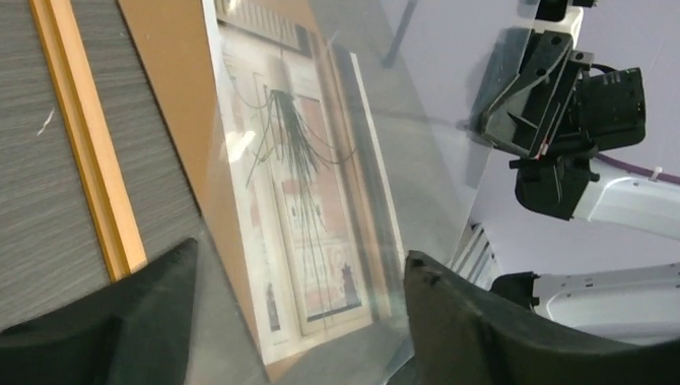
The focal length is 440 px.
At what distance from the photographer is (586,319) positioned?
1.797 feet

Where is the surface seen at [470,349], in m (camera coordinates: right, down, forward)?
(0.027, 0.032, 0.091)

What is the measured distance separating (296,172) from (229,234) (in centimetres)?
12.8

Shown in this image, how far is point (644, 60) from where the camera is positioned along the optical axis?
714mm

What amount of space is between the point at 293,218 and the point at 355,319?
0.142m

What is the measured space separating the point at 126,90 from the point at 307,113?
0.234 meters

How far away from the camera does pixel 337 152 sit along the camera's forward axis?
1.899ft

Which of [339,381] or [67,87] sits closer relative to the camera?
[67,87]

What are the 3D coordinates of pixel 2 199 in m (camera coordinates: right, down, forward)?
(-0.216, 0.004, 0.267)

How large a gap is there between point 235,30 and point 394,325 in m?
0.412

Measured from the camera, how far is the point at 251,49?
0.498 meters

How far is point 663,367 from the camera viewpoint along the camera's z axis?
4.6 centimetres

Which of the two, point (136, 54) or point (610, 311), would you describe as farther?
point (610, 311)

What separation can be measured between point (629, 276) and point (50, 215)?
1.985ft

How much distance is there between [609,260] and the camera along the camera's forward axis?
847 mm

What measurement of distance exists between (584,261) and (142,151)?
0.835 m

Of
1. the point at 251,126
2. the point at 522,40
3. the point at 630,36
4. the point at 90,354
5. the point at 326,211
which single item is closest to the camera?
the point at 90,354

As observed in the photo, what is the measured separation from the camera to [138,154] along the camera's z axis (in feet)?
1.155

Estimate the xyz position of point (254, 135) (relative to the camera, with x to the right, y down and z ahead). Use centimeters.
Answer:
(-9.1, -6.0, 46.1)

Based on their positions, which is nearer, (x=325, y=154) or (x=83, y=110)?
(x=83, y=110)

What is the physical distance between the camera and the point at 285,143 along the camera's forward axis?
0.498 metres

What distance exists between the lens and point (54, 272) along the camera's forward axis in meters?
0.279

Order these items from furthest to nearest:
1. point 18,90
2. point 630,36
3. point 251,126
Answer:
point 630,36 → point 251,126 → point 18,90
